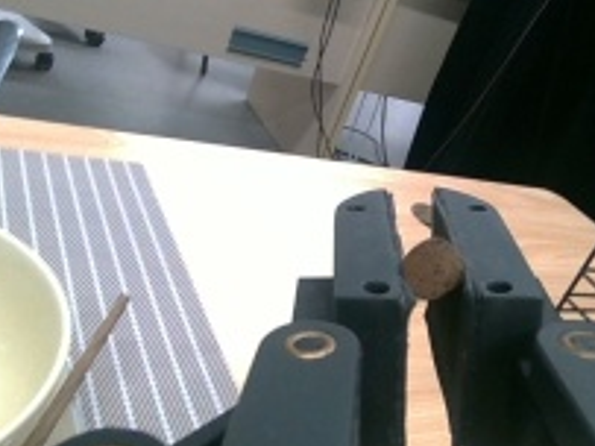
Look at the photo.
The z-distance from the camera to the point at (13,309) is 22.2 cm.
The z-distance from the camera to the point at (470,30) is 151.0 cm.
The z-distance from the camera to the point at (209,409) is 28.1 cm.
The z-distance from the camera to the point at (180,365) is 29.7 cm.
